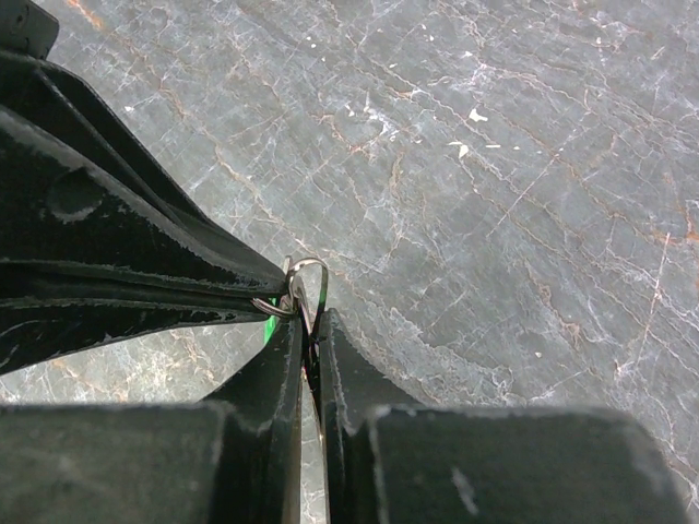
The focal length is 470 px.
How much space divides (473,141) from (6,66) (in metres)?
0.250

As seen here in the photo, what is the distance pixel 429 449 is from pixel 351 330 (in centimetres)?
22.4

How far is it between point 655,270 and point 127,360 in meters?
0.289

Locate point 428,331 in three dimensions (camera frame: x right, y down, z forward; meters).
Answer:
(0.041, 0.037, 0.253)

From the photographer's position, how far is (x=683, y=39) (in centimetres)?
29.6

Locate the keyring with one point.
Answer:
(307, 278)

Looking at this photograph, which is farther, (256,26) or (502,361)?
(256,26)

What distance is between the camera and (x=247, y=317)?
123 mm

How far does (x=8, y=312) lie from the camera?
65mm

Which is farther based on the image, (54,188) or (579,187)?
(579,187)

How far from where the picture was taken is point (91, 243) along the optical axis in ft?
0.233

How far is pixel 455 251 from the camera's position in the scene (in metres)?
0.265

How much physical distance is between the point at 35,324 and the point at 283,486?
1.87 inches

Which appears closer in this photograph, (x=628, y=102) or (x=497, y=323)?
(x=497, y=323)

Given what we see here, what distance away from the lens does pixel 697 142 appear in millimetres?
276

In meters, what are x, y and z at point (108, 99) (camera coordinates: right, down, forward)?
(-0.165, -0.111, 0.312)

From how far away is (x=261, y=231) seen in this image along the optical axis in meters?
0.276

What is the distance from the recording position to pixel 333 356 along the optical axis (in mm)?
101
